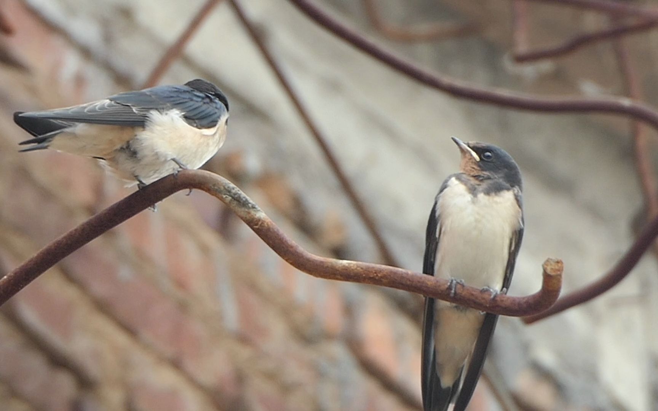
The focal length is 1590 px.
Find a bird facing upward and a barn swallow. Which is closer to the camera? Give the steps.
Bird facing upward: pixel (472, 262), depth ≈ 101.3 cm
Barn swallow: pixel (136, 130), depth ≈ 77.6 cm
Depths: 77.6 < 101.3
Closer: barn swallow
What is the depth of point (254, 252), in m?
1.166
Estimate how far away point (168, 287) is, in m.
1.066
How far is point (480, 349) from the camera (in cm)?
94.0
